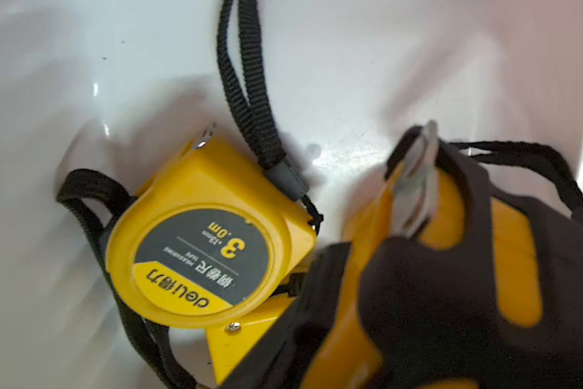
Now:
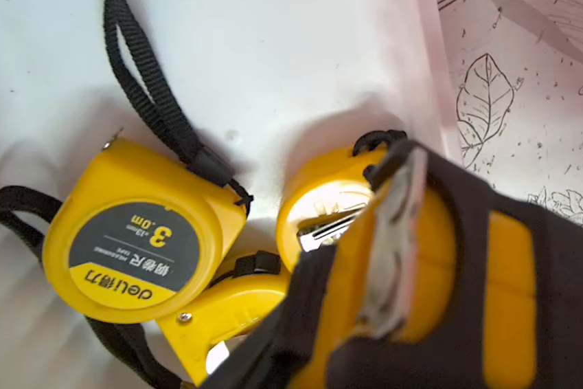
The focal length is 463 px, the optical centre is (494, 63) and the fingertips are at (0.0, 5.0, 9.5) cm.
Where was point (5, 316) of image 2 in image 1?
[49, 304]
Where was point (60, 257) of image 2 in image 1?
[127, 252]
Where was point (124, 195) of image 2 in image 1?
[207, 200]
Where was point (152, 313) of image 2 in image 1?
[203, 321]
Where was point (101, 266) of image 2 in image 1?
[165, 267]
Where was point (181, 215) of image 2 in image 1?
[258, 230]
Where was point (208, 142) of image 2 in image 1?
[289, 151]
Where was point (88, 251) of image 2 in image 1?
[156, 250]
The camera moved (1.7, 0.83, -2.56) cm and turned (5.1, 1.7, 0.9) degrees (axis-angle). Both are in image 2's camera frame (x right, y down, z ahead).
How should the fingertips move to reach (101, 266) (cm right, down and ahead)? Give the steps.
Match in image 1: (165, 267)
Lens distortion: small
Corrected for the turn = (165, 267) rotated by (-5.1, -1.7, -0.9) degrees = (132, 329)
Shift in y = 329 - 266 = 63 px
Pixels from centre = 329 - 63 = 266 px
Depth = (focal length × move down - pixels from centre × move ahead) / shift = (463 × 0.83 - 266 × (-2.56)) / 63 = (384.29 - (-680.96)) / 63 = 1065.25 / 63 = 16.9 cm
Right of the camera ≈ -14.4 cm
Down from the camera ≈ 6.9 cm
From the fingertips = (right, down, depth) - fingertips = (-14.4, 6.9, 16.9) - (0.0, 5.0, 9.5) = (-14.4, 1.9, 7.4) cm
Is that point where the fingertips would close? no
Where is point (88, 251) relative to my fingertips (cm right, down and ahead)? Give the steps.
Match in image 1: (156, 250)
Lens distortion: small
Corrected for the turn = (156, 250) rotated by (-5.1, -1.7, -0.9) degrees = (123, 311)
Shift in y = 311 - 251 = 60 px
Pixels from centre = 311 - 63 = 248 px
Depth = (focal length × move down - pixels from centre × move ahead) / shift = (463 × 0.83 - 248 × (-2.56)) / 60 = (384.29 - (-634.88)) / 60 = 1019.17 / 60 = 17.0 cm
Right of the camera ≈ -15.0 cm
Down from the camera ≈ 6.5 cm
From the fingertips = (right, down, depth) - fingertips = (-15.0, 6.5, 17.0) - (0.0, 5.0, 9.5) = (-15.0, 1.5, 7.5) cm
Is that point where the fingertips would close? no
